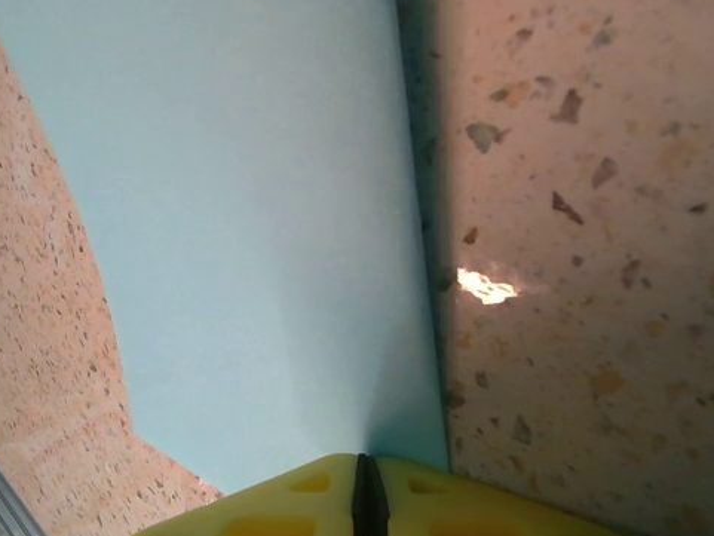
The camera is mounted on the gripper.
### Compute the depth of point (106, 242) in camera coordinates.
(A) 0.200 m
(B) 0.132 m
(B) 0.132 m

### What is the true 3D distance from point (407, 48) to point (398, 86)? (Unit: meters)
0.005 m

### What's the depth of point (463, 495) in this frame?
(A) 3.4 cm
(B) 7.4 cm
(B) 7.4 cm

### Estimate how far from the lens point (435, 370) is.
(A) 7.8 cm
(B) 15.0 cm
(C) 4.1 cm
(A) 7.8 cm

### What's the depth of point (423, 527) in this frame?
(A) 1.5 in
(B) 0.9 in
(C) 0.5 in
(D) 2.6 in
(D) 2.6 in

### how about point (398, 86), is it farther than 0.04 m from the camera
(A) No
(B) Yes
(B) Yes

